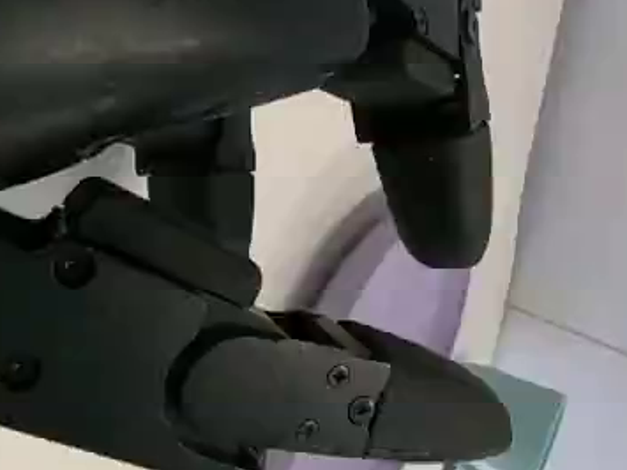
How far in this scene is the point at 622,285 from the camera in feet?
1.947

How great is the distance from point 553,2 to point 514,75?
0.067 metres

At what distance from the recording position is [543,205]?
610 mm

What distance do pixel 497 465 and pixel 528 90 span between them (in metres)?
0.291

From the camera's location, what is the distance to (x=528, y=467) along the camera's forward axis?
0.513 metres

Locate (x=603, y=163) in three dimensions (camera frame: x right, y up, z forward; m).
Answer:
(0.241, 0.060, 0.560)

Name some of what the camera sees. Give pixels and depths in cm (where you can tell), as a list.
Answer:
- plate [415,311]: 41.2 cm
- mug [520,439]

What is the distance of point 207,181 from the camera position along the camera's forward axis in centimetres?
15.2

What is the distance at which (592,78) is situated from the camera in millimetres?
539

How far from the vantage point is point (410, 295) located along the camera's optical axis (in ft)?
1.306

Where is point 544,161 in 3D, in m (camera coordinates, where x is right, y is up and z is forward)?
(0.202, 0.064, 0.593)

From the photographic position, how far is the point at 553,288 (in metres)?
0.638

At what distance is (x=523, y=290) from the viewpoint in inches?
26.00
